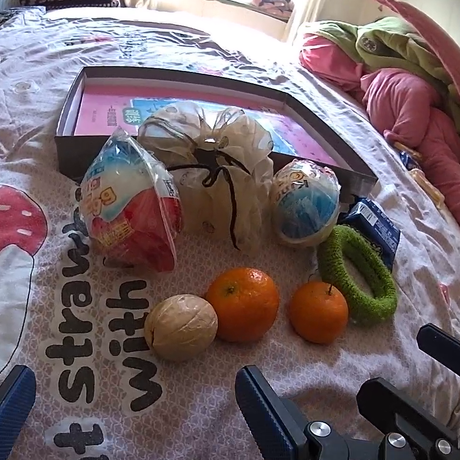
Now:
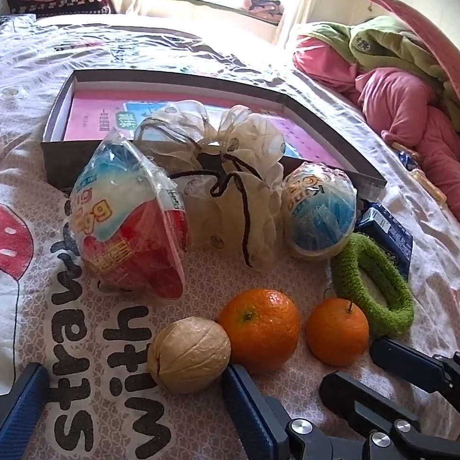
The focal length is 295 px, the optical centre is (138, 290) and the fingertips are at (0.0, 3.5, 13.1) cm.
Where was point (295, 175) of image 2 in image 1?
[284, 170]
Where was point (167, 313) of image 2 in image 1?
[162, 288]
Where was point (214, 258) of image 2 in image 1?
[206, 242]
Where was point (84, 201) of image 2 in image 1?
[93, 188]
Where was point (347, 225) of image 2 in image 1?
[329, 216]
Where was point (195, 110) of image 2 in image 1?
[194, 110]
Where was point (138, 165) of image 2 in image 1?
[140, 159]
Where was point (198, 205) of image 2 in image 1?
[191, 194]
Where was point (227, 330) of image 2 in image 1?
[214, 306]
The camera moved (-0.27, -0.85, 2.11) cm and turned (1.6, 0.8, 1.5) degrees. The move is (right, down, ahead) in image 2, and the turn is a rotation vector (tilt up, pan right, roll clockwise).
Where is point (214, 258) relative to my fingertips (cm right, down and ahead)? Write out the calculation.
In image 1: (206, 242)
Lens distortion: small
With the camera's turn undone = (206, 242) rotated by (-1.6, -0.8, -1.5) degrees = (200, 249)
Disparity in x = 200 - 214 = -14 px
Pixels from centre = 200 - 138 = 62 px
Depth = (focal length * move right - pixels from centre * move ahead) / disparity = (295 * (-0.27) - 62 * 2.11) / (-14) = (-79.65 - 130.82) / (-14) = -210.47 / (-14) = 15.0 cm
Right of the camera = (x - centre x) * depth / focal length = (214 - 138) * 15.0 / 295 = 3.9 cm
Down from the camera = (y - centre y) * depth / focal length = (258 - 290) * 15.0 / 295 = -1.6 cm
Offset = (right, down, depth) - fingertips = (3.9, -1.6, 15.0) - (0.0, 3.5, 13.1) = (3.9, -5.1, 1.9) cm
Would the fingertips close on that exact spot? no
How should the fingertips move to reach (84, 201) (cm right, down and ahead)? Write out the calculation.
In image 1: (93, 188)
Lens distortion: small
With the camera's turn undone = (93, 188) rotated by (-1.6, -0.8, -1.5) degrees = (87, 198)
Disparity in x = 87 - 84 = 3 px, too small to triangulate
Depth ~ 11.6 cm
Right of the camera ~ -2.2 cm
Down from the camera ~ -3.7 cm
Offset = (right, down, depth) - fingertips = (-2.2, -3.7, 11.6) - (0.0, 3.5, 13.1) = (-2.2, -7.2, -1.5) cm
Would the fingertips close on that exact spot? no
